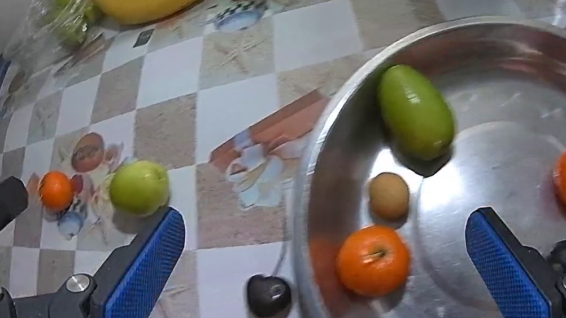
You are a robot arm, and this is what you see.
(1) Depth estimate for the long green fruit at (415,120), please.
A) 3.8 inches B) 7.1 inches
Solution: B
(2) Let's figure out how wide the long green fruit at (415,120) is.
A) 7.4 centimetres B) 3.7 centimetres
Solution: B
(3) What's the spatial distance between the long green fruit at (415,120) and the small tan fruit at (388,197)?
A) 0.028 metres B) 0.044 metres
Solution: B
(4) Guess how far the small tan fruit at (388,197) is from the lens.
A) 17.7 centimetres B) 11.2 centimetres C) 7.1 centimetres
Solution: A
